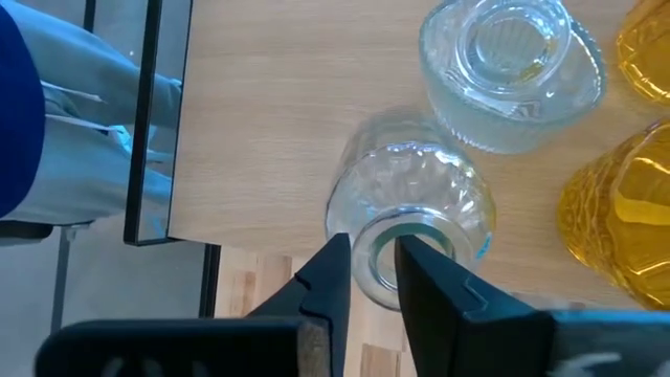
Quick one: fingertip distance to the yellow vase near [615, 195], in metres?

About 0.08 m.

